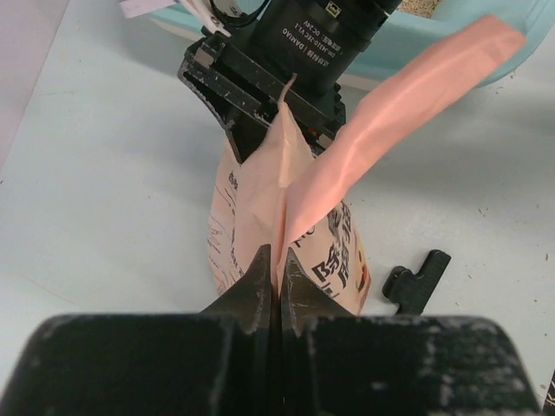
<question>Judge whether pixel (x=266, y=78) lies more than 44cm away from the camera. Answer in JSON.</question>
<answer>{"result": false}</answer>
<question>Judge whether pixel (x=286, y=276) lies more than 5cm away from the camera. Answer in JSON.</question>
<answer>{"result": true}</answer>
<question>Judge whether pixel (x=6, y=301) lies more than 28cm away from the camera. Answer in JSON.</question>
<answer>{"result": true}</answer>
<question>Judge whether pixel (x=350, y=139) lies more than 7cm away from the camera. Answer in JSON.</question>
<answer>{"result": true}</answer>
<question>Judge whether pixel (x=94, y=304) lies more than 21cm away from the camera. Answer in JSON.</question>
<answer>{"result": true}</answer>
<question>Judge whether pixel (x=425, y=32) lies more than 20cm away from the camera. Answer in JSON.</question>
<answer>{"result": true}</answer>
